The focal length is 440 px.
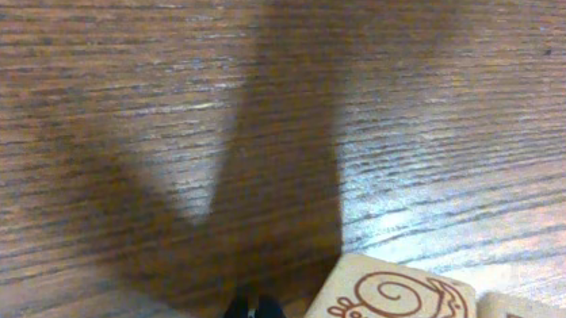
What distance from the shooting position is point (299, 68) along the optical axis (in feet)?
0.291

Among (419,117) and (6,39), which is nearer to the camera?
(6,39)

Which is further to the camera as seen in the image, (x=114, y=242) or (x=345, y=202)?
(x=345, y=202)

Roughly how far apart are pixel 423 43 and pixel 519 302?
0.062 metres

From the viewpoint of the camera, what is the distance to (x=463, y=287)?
3.94 inches

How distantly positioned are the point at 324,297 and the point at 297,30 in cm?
5.4

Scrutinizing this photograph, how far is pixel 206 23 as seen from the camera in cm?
7.7

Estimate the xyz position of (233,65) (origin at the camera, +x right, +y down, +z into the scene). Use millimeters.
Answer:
(-9, -17, 82)

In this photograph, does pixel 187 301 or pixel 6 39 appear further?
pixel 187 301

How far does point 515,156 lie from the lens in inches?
5.11

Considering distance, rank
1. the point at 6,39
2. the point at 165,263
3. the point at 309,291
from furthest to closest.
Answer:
the point at 309,291
the point at 165,263
the point at 6,39

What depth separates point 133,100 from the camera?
7.5 cm

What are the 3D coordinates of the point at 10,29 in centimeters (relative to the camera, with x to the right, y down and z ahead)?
(-4.1, -1.9, 6.4)

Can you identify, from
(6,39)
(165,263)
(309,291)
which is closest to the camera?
(6,39)

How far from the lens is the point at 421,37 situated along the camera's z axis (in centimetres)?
10.1

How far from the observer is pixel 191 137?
0.082m

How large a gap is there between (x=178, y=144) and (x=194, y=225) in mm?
17

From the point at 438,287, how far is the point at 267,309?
0.039 meters

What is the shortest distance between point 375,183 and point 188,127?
49 mm

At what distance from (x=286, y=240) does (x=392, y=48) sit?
49 millimetres

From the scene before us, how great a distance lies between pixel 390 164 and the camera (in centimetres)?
10.8

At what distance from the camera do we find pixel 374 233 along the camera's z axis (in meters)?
0.112

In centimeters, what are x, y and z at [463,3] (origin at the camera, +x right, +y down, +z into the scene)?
(4.2, -3.6, 10.4)
